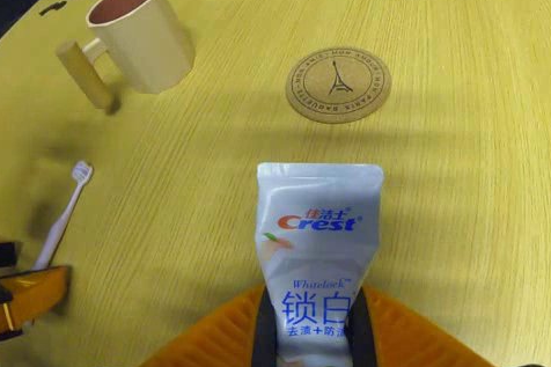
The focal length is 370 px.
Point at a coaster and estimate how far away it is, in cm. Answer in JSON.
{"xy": [340, 76], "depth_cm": 34.7}
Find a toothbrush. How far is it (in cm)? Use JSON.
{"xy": [83, 169], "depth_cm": 30.8}
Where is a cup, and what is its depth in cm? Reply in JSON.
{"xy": [130, 19], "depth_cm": 29.0}
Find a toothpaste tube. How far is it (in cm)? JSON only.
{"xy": [315, 291], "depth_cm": 12.1}
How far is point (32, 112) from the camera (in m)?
0.386
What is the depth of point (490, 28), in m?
0.356
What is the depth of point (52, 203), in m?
0.299
